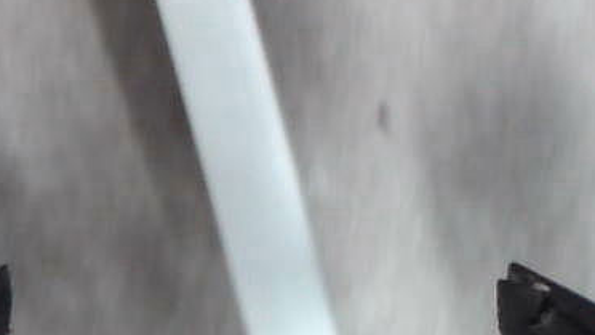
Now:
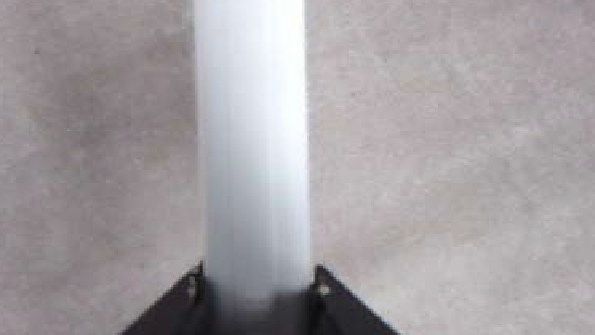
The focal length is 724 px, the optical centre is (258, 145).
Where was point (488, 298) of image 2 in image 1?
out of view
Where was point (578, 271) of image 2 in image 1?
out of view
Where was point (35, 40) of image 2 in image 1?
out of view
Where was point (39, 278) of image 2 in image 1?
out of view
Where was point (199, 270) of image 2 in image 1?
on the gripper
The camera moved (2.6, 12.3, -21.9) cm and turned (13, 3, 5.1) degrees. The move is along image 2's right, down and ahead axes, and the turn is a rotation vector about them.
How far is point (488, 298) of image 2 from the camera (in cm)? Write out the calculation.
Same point in image 1: out of view, so can't triangulate
Depth ≈ 34.1 cm
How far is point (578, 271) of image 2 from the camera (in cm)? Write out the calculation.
Same point in image 1: out of view, so can't triangulate
Depth ≈ 34.9 cm
